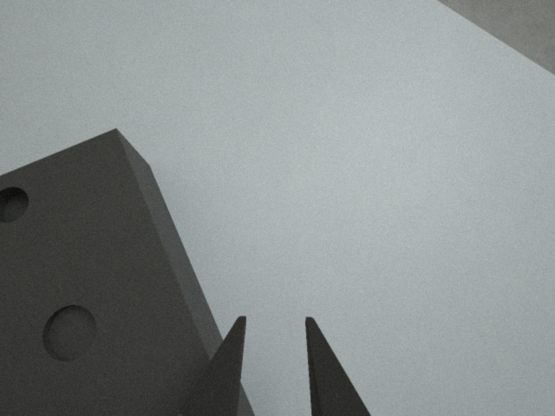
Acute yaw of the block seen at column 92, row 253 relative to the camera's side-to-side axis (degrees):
64
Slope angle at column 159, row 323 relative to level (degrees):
0
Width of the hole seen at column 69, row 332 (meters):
0.02
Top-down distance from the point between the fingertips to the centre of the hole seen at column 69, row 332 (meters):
0.09
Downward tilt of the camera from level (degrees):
74
